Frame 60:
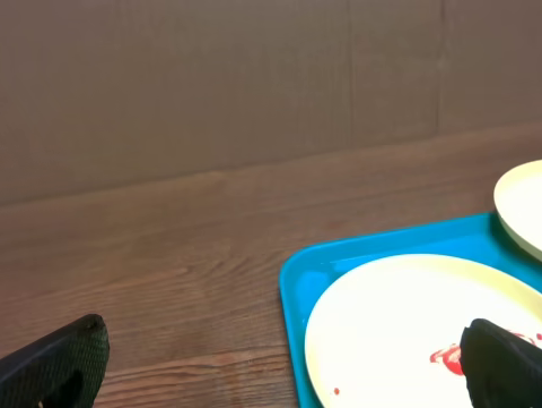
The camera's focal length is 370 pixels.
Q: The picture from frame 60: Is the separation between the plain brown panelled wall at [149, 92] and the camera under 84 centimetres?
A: Yes.
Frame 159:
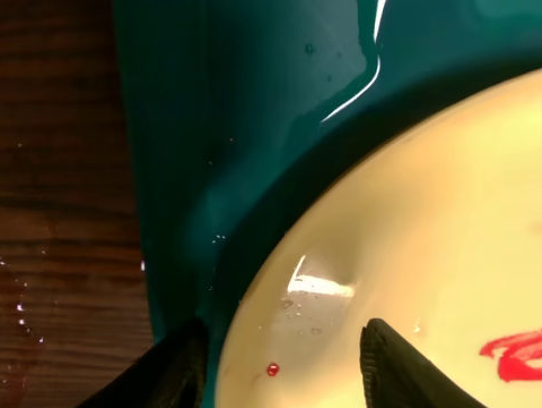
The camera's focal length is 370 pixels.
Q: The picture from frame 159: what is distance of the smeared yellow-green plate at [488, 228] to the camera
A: 10.2 centimetres.
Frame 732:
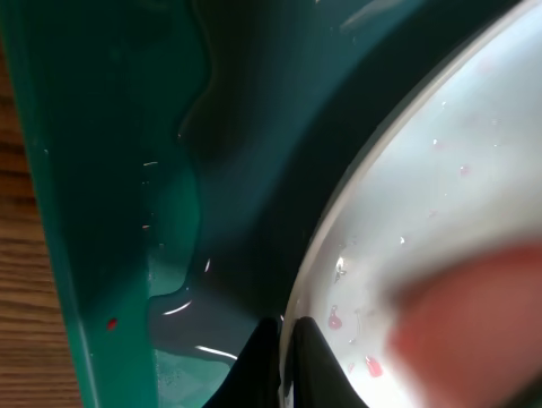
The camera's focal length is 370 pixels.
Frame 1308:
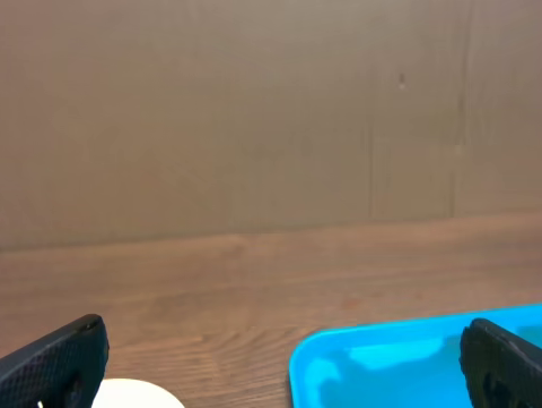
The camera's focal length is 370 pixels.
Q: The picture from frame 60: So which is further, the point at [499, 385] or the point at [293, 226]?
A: The point at [293, 226].
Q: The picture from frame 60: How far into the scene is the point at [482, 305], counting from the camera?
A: 28.5 centimetres.
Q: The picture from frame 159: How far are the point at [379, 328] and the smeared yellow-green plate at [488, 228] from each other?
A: 4.6 centimetres.
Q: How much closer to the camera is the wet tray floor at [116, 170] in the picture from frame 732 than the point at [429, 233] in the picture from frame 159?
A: 2.2 centimetres.
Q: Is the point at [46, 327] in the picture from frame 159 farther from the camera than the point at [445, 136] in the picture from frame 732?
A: Yes.
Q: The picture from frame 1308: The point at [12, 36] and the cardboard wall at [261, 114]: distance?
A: 36.5 centimetres.
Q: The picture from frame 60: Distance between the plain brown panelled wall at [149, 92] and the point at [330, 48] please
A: 27.9 centimetres.
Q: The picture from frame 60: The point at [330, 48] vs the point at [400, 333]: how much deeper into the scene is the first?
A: 26.8 centimetres.
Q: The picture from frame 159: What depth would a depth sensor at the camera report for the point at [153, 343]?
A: 12.0 centimetres.
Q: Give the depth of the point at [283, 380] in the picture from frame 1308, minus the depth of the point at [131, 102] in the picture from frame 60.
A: -22.4 centimetres.
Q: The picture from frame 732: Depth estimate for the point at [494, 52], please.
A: 7.4 centimetres.
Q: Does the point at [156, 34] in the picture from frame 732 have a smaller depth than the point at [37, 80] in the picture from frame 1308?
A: Yes.
